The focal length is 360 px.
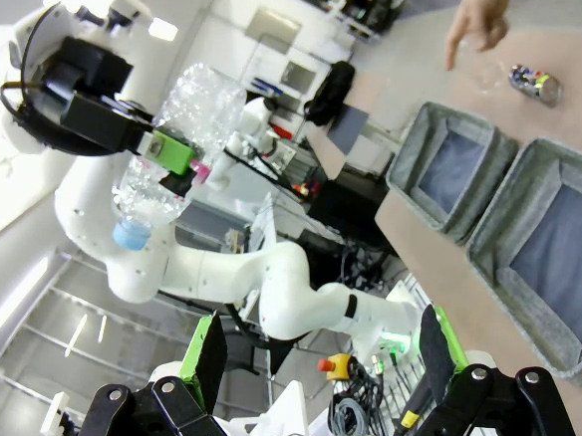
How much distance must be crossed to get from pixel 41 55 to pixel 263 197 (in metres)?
2.48

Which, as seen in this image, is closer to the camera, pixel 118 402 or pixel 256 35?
pixel 118 402

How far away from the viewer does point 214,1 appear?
4840 millimetres

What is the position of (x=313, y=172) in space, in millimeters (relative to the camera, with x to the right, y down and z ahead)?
(131, -267, 2124)

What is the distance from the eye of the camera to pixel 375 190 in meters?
2.07

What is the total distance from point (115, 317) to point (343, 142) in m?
2.82

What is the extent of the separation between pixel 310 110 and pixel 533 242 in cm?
190.6

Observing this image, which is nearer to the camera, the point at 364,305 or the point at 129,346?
the point at 364,305

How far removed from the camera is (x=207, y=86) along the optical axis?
0.854ft

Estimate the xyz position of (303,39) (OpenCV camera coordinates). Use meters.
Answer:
(0.181, -2.749, 5.126)

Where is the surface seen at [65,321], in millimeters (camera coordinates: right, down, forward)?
(-2147, 970, 2890)

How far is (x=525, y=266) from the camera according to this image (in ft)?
1.49

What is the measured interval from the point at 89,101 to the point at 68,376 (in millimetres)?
3188

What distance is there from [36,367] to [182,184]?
322.0 cm

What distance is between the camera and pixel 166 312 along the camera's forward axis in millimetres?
3664

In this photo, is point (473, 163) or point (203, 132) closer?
point (203, 132)

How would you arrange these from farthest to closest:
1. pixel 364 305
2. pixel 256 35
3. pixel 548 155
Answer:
pixel 256 35 > pixel 364 305 > pixel 548 155

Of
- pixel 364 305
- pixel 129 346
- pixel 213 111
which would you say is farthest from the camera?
pixel 129 346

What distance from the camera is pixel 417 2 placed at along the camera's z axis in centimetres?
334.8

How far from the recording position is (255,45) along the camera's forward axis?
5.13m

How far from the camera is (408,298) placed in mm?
934

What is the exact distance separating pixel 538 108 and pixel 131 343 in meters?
3.53

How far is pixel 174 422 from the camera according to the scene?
8.7 cm
